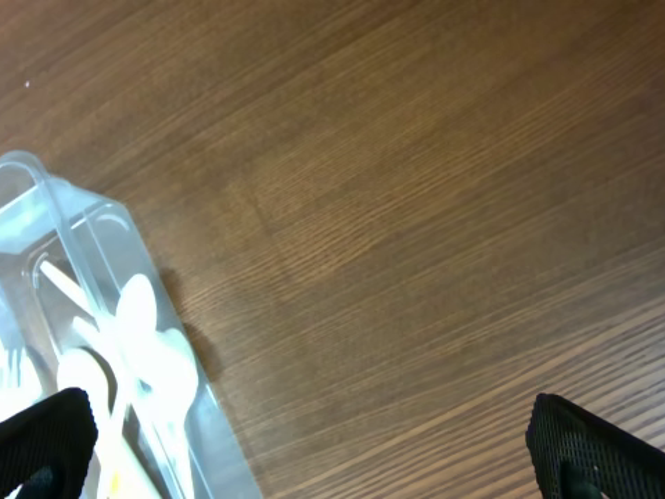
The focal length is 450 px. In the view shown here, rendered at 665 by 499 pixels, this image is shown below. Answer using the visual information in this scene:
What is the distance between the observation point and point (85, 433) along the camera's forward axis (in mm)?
90

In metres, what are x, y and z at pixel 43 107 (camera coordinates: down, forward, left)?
(-0.124, 0.377, 0.252)

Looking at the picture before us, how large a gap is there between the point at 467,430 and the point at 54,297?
1.089 feet

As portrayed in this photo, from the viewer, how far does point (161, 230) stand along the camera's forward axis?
34.8 centimetres

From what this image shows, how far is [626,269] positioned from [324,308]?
0.196 m

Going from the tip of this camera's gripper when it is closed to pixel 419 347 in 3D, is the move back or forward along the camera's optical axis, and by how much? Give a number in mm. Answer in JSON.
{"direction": "forward", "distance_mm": 214}

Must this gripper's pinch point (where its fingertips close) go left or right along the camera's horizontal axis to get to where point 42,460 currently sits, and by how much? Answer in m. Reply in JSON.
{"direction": "left", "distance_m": 0.046}

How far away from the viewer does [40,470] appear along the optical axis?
0.075 metres

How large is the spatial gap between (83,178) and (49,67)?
11.0cm

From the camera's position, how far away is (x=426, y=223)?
1.032 feet

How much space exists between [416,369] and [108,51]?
1.169ft

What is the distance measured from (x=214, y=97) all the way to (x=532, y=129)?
236 mm

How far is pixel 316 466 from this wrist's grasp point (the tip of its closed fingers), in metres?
0.248

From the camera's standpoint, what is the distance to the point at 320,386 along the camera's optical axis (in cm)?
31.7

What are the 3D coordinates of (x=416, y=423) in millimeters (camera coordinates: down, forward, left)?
(117, 304, -56)

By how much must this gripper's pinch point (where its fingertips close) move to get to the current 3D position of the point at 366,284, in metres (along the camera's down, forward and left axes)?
(-0.010, 0.223, -0.028)

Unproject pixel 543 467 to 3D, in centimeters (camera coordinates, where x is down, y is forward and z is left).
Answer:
(4.4, 9.2, -4.2)

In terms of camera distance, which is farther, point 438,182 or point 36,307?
point 36,307

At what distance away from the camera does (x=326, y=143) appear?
13.05 inches

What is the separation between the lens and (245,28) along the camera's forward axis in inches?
13.80

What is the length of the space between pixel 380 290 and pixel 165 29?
275mm

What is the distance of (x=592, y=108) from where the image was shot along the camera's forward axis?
0.995 feet

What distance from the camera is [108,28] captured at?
37.2cm

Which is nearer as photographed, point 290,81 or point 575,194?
point 575,194

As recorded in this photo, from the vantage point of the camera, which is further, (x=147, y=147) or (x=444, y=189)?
(x=147, y=147)
